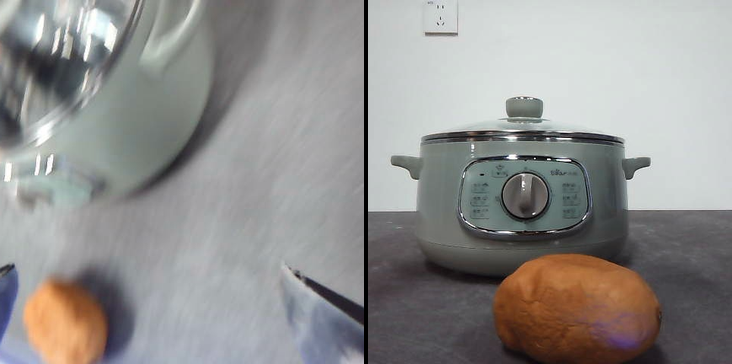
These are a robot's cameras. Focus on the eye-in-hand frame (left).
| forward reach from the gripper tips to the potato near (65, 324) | 15 cm |
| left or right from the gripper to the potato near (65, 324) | left |
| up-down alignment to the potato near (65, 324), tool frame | 14 cm down |
